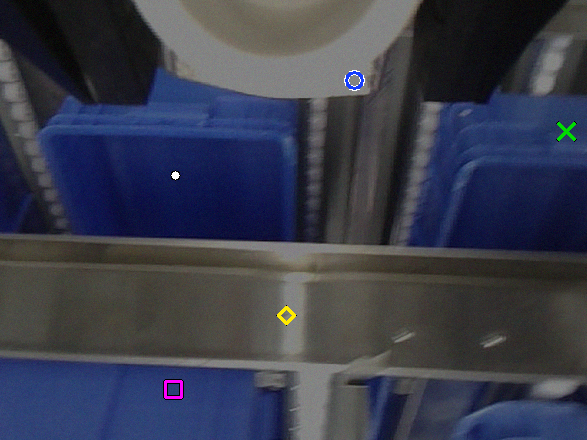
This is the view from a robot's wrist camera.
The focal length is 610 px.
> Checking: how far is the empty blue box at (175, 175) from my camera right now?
97.0 centimetres
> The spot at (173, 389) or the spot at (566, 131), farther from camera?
the spot at (566, 131)
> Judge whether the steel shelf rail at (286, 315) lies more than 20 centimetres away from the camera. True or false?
true
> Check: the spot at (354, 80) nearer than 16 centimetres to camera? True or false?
true
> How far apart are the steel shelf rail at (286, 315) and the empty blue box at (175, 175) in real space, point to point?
59.9 centimetres
